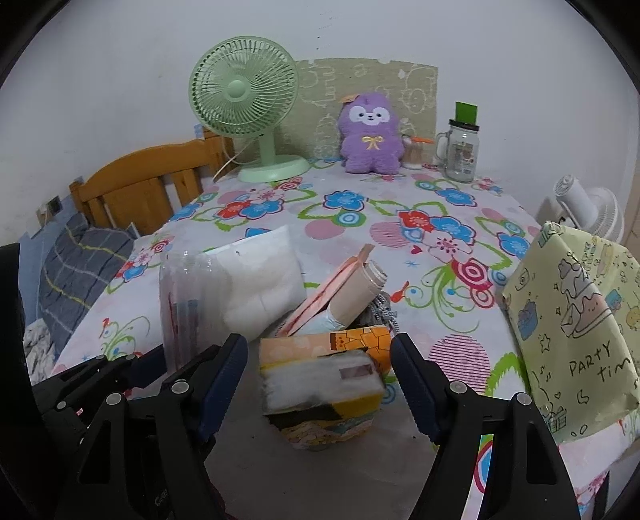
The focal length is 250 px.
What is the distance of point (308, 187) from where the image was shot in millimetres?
447

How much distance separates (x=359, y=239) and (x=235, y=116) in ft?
1.076

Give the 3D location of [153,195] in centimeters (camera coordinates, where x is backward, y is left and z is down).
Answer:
(-70.5, 59.1, -28.3)

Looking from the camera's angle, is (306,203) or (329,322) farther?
(306,203)

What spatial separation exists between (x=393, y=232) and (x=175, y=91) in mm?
746

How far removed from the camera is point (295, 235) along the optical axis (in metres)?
0.313

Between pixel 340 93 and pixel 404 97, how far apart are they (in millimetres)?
163

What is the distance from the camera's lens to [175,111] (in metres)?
0.536

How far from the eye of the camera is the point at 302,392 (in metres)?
0.086

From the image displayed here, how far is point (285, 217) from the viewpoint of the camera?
0.354 metres

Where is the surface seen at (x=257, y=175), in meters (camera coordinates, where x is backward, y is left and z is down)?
(-0.496, 0.132, -0.216)

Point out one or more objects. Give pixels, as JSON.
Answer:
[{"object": "yellow gift bag", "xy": [568, 324]}]

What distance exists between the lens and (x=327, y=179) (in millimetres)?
477

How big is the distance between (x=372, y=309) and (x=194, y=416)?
13.5cm

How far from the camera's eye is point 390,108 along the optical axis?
18.28 inches

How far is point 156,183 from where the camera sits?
67.4 cm

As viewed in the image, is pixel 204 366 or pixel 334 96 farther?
pixel 334 96
